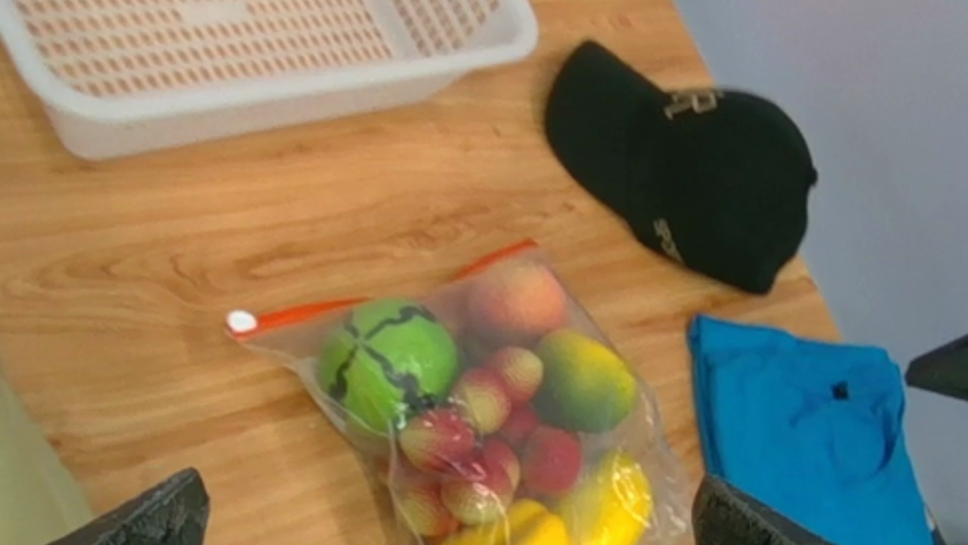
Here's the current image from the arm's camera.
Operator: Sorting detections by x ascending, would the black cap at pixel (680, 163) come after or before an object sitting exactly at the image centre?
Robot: After
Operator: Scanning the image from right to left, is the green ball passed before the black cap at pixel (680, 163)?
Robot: No
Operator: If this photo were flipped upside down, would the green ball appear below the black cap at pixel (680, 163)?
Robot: No
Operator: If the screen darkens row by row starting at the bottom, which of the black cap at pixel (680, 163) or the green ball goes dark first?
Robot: The green ball
